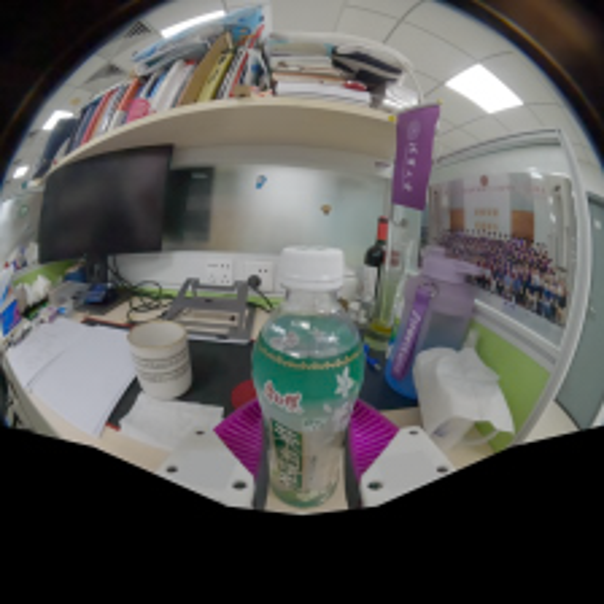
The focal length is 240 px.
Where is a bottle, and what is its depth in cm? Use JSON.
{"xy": [306, 359], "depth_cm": 8.7}
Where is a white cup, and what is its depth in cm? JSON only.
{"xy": [160, 349], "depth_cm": 23.5}
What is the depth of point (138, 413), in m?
0.22
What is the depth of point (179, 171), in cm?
55.6
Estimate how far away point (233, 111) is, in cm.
33.4
